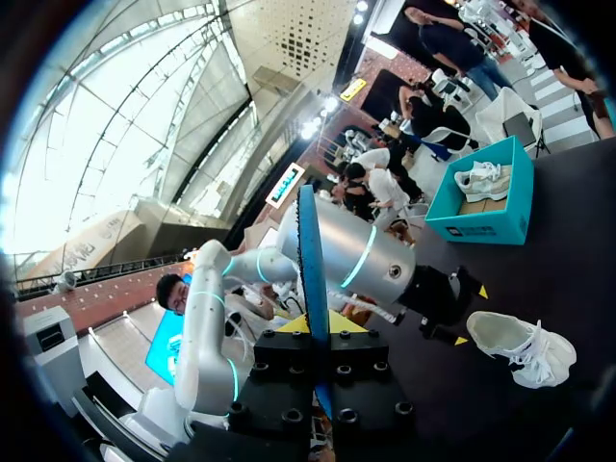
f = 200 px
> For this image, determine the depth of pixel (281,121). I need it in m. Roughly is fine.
Looks like 5.68 m.
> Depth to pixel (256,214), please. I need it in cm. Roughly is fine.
Approximately 721 cm.
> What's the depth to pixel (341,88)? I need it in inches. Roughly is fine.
212 in from the camera.
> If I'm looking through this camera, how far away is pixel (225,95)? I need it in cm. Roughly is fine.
It's roughly 421 cm from the lens.
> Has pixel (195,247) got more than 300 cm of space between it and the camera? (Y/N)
Y.
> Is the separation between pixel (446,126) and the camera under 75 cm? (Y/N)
N.
